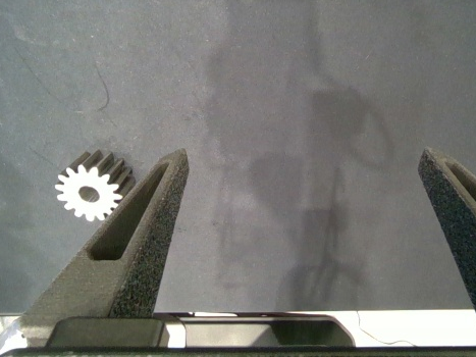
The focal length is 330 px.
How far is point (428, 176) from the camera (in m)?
0.120
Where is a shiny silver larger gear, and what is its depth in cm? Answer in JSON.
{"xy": [96, 182], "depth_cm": 25.1}
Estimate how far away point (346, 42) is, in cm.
24.0
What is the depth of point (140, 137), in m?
0.267
